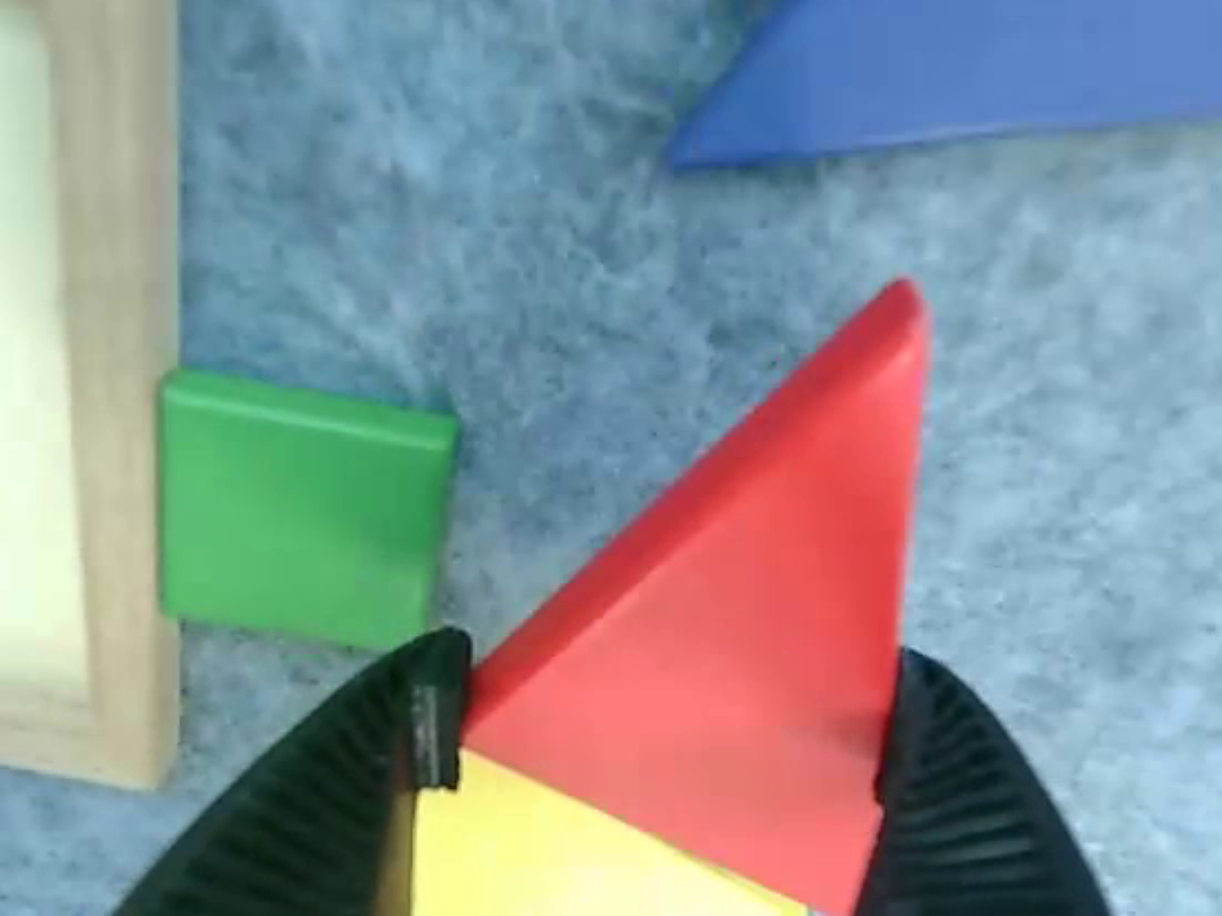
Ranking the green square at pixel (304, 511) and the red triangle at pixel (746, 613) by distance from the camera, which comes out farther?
The green square.
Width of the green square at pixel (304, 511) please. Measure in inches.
1.4 in.
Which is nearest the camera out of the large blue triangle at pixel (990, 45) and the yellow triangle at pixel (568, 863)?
The large blue triangle.
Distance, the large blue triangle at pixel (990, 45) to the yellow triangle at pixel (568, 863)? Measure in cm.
12.5 cm.
